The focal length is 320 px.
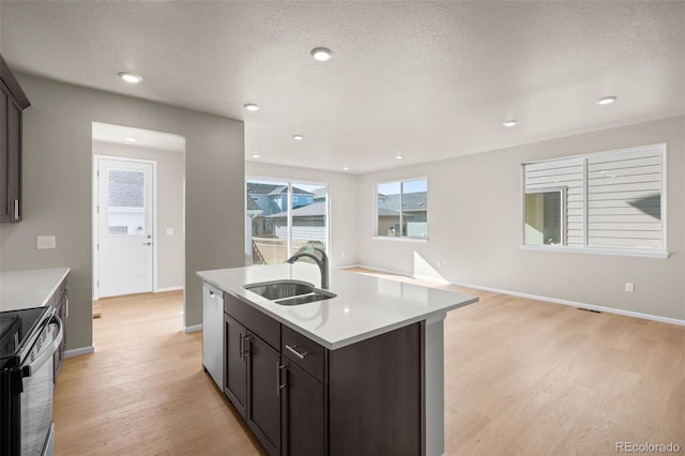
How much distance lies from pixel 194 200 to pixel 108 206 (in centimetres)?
258

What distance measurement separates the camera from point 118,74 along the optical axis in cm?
272

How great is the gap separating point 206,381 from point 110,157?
4.34 meters

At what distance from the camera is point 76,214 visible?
297cm

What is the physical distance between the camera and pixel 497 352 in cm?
311

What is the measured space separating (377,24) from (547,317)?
13.5ft

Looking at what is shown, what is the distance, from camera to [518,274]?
17.5ft

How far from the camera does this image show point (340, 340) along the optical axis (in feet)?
3.82

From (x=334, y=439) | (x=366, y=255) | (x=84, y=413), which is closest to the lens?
(x=334, y=439)

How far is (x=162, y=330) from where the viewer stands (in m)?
3.70

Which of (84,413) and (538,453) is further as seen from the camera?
(84,413)

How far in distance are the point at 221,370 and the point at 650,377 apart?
135 inches

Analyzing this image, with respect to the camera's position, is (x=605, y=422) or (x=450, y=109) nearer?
(x=605, y=422)

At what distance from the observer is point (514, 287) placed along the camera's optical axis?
17.7ft

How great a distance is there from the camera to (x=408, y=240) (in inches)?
285

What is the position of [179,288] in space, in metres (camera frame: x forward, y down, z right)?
(5.80, 1.10, -2.96)

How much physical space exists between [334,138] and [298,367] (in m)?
4.03

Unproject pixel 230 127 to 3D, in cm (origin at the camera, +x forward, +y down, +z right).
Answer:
(394, -123, -138)

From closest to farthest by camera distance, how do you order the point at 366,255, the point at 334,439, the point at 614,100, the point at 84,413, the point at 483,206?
the point at 334,439 < the point at 84,413 < the point at 614,100 < the point at 483,206 < the point at 366,255

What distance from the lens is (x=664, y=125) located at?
155 inches

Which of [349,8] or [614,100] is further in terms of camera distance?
[614,100]

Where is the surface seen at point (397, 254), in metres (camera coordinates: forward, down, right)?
(7.50, 0.62, 1.29)

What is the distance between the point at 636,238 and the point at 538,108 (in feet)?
7.60
